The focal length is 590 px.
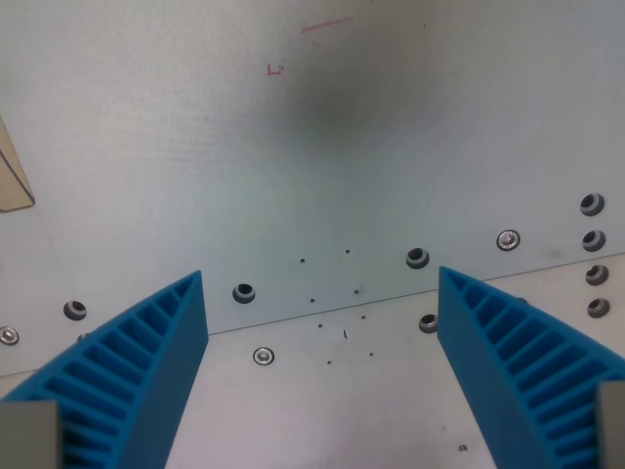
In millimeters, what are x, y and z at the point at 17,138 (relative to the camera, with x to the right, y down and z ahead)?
(-158, -54, 316)

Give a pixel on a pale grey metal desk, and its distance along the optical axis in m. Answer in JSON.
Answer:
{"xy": [195, 166], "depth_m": 0.325}

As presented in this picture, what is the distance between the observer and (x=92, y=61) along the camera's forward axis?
0.986 feet

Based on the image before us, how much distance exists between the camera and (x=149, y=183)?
32.8cm

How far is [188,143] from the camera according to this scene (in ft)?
1.05

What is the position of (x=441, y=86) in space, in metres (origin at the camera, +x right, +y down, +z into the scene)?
(0.066, -0.080, 0.309)

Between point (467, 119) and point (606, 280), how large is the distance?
13.4 cm

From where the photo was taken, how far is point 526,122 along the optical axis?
317 mm

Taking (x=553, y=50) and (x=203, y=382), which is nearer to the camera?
(x=553, y=50)

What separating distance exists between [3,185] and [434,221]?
24.1 centimetres

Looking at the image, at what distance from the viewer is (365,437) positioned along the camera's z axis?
0.41 metres

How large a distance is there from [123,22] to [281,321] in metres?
0.19

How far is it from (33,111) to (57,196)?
0.05m

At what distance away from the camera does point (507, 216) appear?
34.0cm

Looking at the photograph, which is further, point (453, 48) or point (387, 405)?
point (387, 405)

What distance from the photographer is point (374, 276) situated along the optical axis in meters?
0.35

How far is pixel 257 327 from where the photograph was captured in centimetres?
36.9
